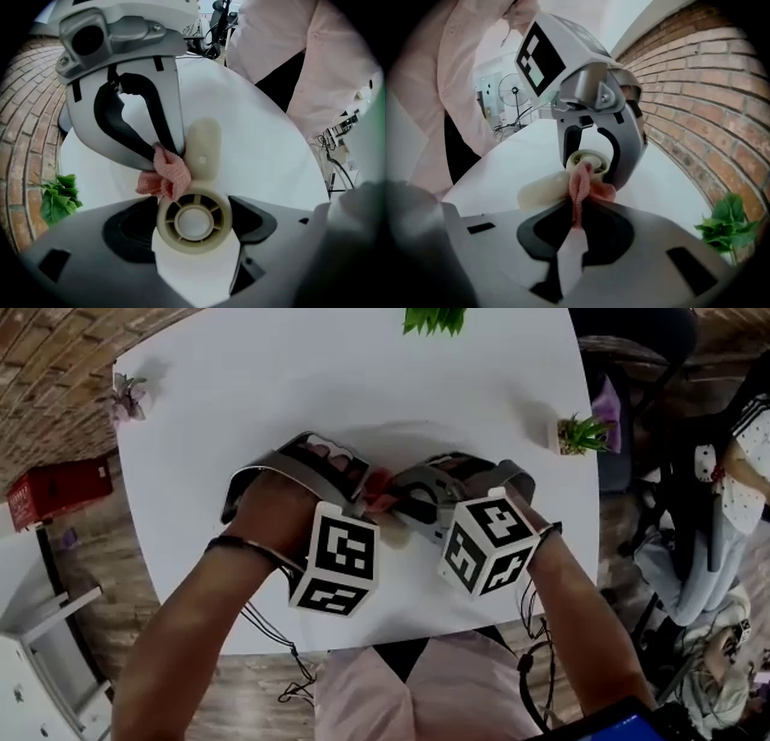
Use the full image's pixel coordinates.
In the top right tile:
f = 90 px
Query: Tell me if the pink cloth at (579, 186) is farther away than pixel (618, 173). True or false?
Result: false
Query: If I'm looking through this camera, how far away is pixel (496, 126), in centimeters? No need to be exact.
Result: 230 cm
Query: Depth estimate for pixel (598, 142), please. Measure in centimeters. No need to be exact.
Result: 30 cm
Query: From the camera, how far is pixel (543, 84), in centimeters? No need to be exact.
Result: 8 cm
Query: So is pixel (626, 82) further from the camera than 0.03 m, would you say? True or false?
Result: true
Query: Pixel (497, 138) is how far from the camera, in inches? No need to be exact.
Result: 72 in
